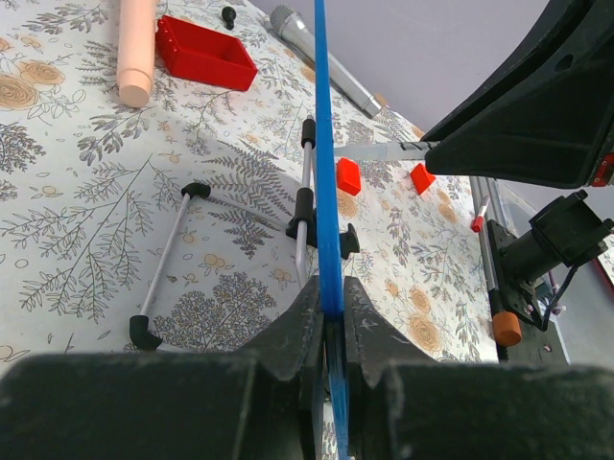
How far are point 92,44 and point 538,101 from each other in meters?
0.412

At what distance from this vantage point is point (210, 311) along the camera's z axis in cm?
29.8

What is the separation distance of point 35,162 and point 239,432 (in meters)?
0.331

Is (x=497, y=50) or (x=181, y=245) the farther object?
(x=497, y=50)

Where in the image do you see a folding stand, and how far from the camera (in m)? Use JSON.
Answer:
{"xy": [165, 250], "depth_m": 0.308}

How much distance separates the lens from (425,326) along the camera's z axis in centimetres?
41.4

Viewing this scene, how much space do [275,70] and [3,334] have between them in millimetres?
486

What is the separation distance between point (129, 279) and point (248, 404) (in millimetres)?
271

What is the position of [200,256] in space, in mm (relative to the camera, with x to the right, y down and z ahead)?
(-81, 20, 325)

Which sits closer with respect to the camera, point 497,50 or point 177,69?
point 177,69

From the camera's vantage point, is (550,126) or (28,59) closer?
(550,126)

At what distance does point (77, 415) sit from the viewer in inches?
1.27

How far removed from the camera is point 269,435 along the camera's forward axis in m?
0.046

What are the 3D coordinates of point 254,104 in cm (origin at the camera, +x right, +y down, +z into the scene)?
(-6.3, -15.3, 51.2)

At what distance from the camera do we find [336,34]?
74.4cm

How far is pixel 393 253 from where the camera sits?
0.468 m

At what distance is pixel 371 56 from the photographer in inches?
29.71

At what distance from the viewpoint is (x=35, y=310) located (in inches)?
9.50
